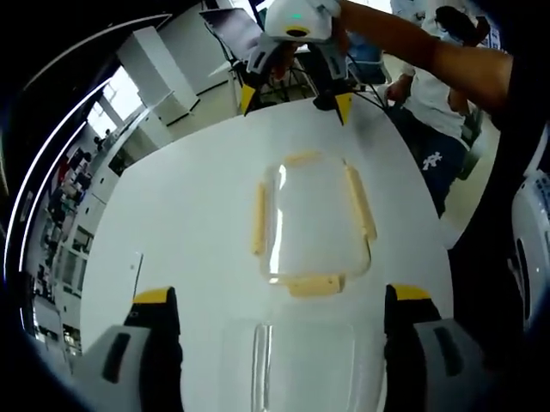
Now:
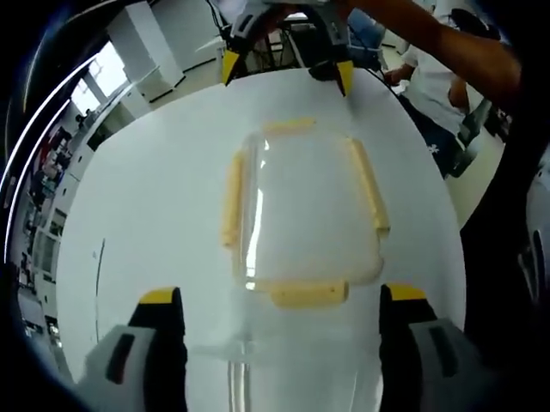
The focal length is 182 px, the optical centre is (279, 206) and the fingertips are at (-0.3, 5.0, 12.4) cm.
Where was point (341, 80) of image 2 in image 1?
[339, 111]
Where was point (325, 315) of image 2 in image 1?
[326, 301]
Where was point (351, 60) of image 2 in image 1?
[349, 91]
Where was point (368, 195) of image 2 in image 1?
[359, 211]
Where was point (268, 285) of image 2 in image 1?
[286, 279]
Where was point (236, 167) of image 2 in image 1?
[260, 195]
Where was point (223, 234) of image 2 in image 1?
[250, 245]
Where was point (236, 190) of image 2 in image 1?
[260, 212]
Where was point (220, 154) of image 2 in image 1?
[246, 182]
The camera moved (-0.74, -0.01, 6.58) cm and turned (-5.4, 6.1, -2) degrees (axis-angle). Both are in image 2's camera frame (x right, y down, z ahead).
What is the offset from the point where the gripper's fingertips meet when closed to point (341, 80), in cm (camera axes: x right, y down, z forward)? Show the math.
Same point in image 1: (339, 111)
Lens distortion: too large to triangulate
Depth ≈ 16.5 cm
Right of the camera ≈ 7.3 cm
Down from the camera ≈ -14.7 cm
From the fingertips = (right, down, depth) - fingertips = (7.3, -14.7, 16.5) - (-0.3, 5.0, 12.4) = (7.6, -19.7, 4.1) cm
If I closed now, would that point be between the fingertips? no
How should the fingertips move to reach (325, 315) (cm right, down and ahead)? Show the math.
Same point in image 1: (326, 301)
Lens distortion: large, but it mostly cancels out here
With the camera's turn undone = (326, 301) rotated by (5.4, -6.1, 2) degrees = (301, 280)
Parallax in y = 280 - 315 = -35 px
Pixels from centre = 280 - 206 = 74 px
Depth = (focal length × move down - pixels from centre × move ahead) / parallax = (182 × (-0.01) - 74 × 6.58) / (-35) = (-1.82 - 486.92) / (-35) = -488.74 / (-35) = 14.0 cm
Right of the camera ≈ 4.2 cm
Down from the camera ≈ 10.0 cm
From the fingertips = (right, down, depth) - fingertips = (4.2, 10.0, 14.0) - (-0.3, 5.0, 12.4) = (4.5, 5.0, 1.6) cm
If I closed now, would that point be between the fingertips? no
